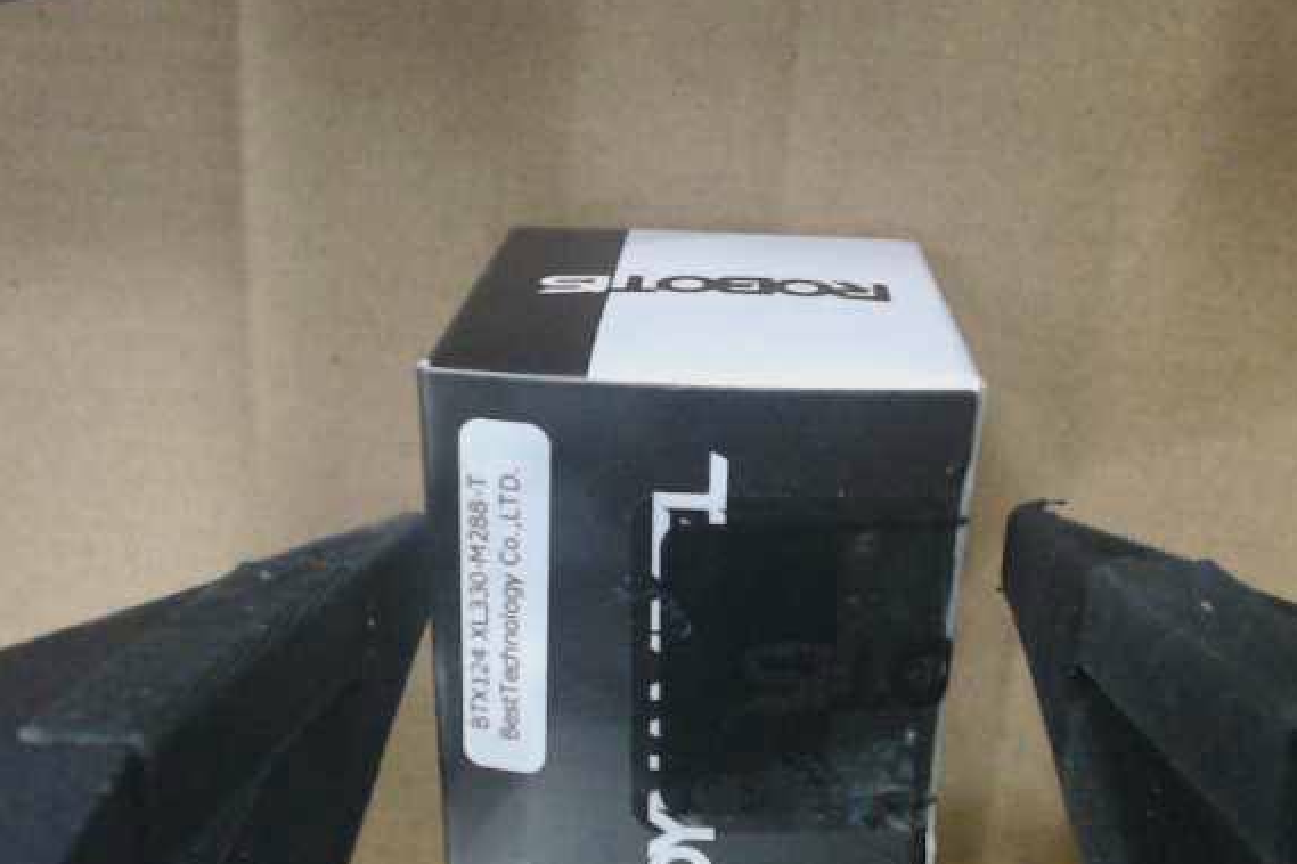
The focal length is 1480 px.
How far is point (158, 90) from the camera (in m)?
0.170
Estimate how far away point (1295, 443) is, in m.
0.178
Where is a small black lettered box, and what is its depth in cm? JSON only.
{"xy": [703, 441], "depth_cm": 12.5}
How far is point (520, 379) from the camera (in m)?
0.124
